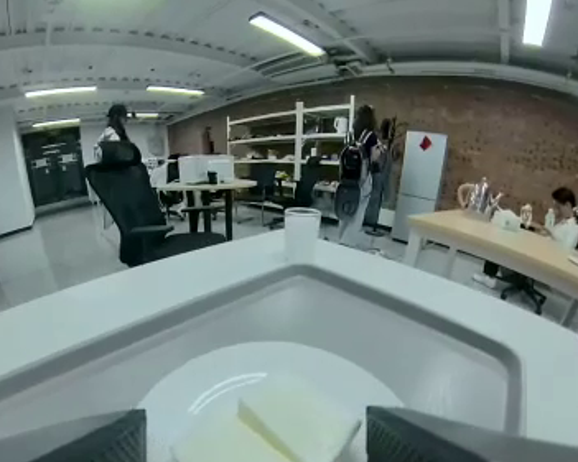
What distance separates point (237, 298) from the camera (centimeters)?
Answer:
It's roughly 21.1 cm from the lens.
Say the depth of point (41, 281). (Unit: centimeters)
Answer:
Somewhere near 166.5 cm.
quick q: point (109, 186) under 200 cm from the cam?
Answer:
yes
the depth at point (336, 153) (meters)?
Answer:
Its depth is about 3.879 m.
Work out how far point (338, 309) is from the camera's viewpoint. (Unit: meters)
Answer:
Approximately 0.207 m.
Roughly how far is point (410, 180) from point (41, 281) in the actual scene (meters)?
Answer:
My estimate is 4.169 m.
